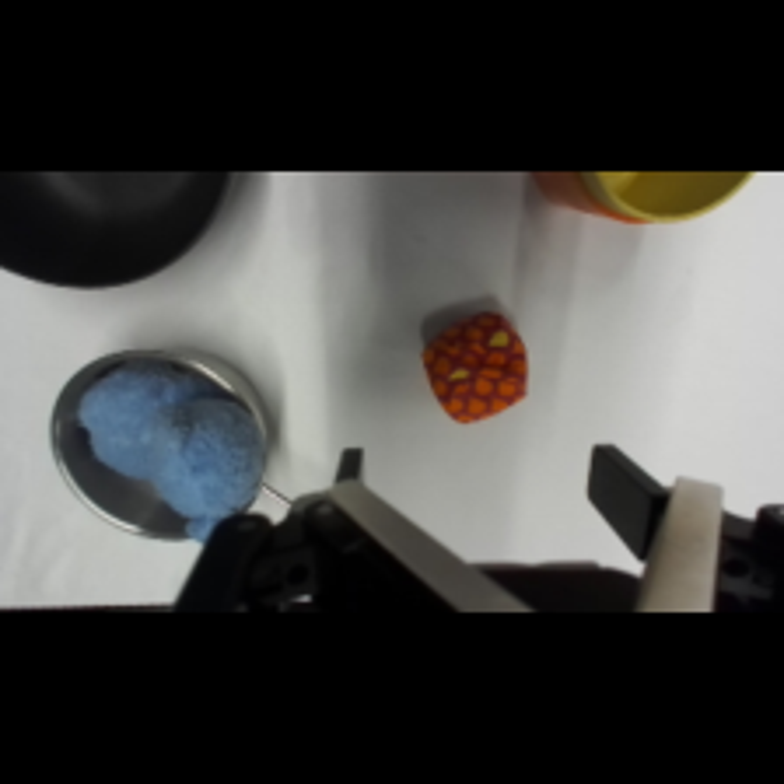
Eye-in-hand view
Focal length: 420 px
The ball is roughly 6.0cm across.
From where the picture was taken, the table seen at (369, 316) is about 28.9cm away.
